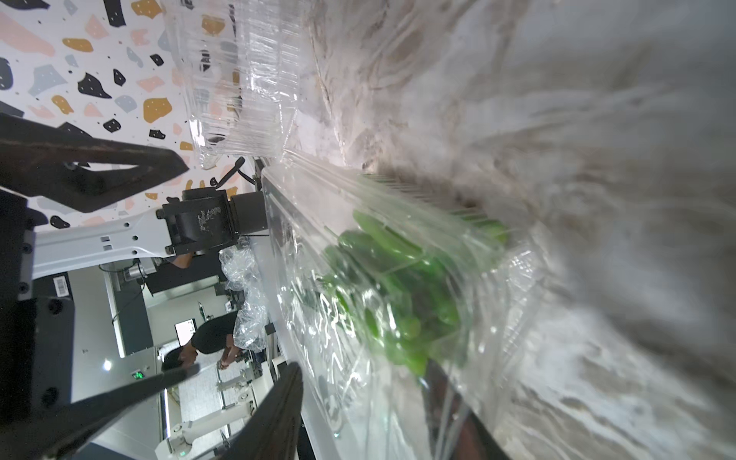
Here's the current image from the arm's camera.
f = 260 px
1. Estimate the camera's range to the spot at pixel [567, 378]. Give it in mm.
about 105 millimeters
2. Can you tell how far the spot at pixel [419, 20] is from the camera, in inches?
about 5.1 inches
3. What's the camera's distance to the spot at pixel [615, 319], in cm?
about 8.8 centimeters
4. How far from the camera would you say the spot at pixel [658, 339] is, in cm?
about 8.0 centimeters
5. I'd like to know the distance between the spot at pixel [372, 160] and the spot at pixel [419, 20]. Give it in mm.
about 80 millimeters
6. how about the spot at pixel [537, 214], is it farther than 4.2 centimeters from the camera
yes
